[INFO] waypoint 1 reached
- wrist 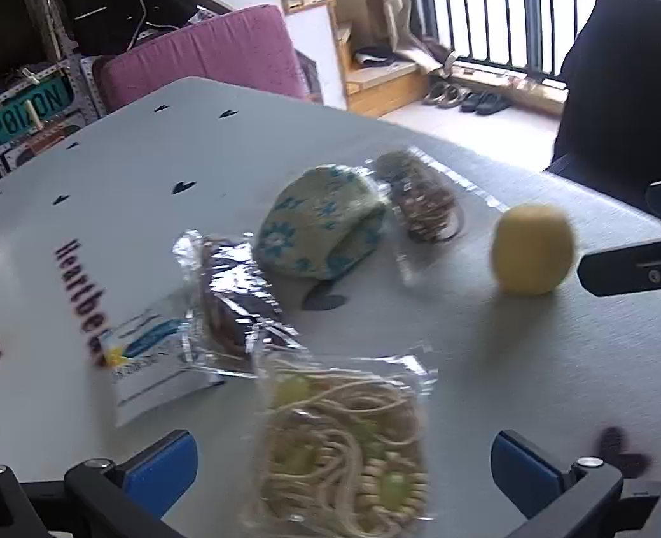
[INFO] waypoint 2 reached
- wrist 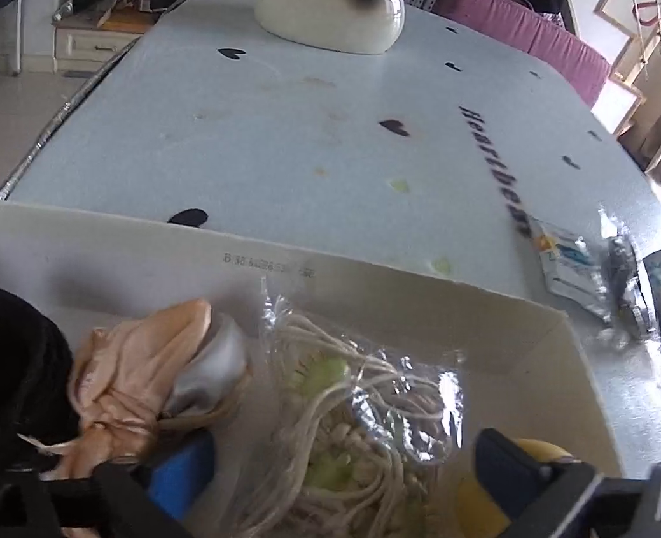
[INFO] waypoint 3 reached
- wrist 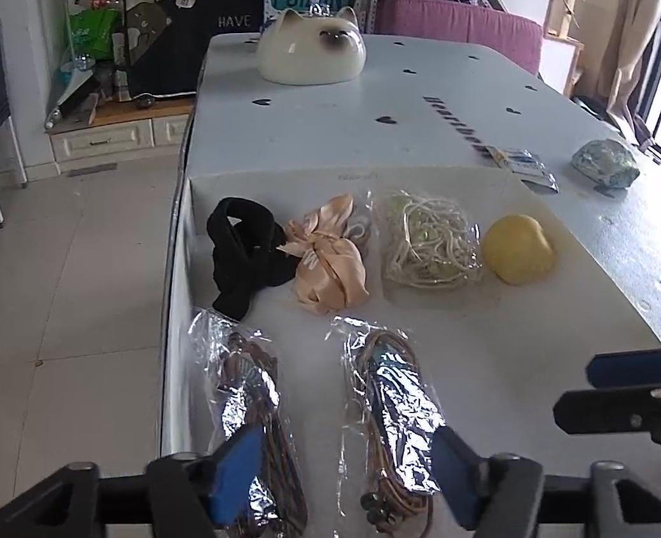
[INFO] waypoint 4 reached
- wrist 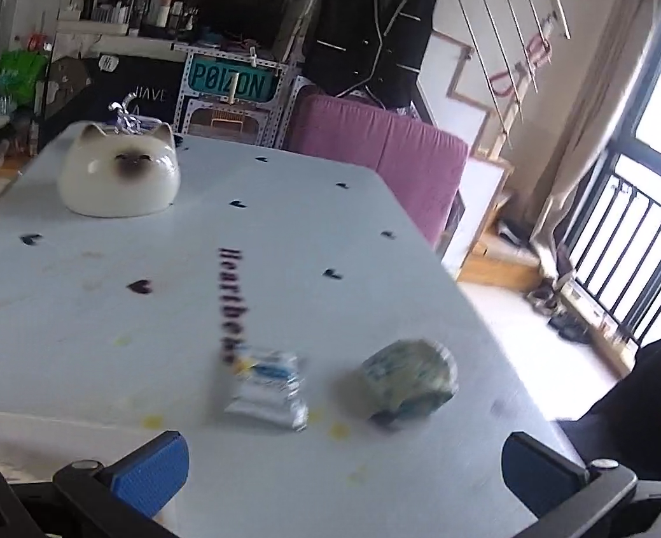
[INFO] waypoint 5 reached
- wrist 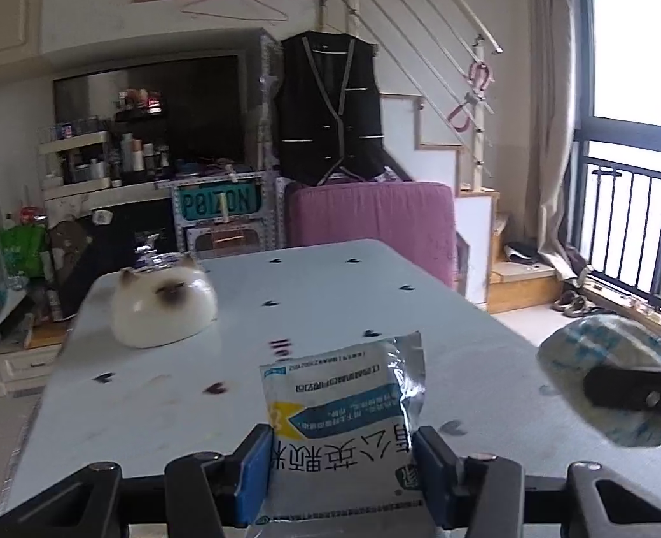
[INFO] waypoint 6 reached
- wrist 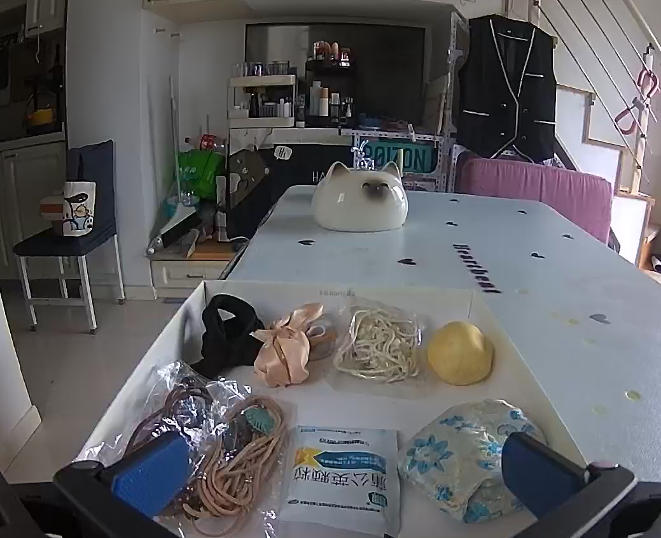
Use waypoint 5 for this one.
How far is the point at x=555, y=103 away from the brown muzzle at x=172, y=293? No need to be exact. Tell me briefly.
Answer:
About 2756 mm apart.
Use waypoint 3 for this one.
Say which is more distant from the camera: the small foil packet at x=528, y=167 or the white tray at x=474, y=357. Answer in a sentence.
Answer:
My answer is the small foil packet.
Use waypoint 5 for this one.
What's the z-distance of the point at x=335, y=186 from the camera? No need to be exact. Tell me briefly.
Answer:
1986 mm.
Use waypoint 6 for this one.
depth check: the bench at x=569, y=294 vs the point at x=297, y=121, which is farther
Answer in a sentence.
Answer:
That's the point at x=297, y=121.
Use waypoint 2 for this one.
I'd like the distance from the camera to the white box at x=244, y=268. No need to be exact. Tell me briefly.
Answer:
177 mm or so.
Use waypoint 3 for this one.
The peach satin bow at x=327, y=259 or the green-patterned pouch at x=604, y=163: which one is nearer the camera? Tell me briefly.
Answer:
Going with the peach satin bow.
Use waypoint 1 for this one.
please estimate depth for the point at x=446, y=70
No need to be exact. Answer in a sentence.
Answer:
It's 2533 mm away.
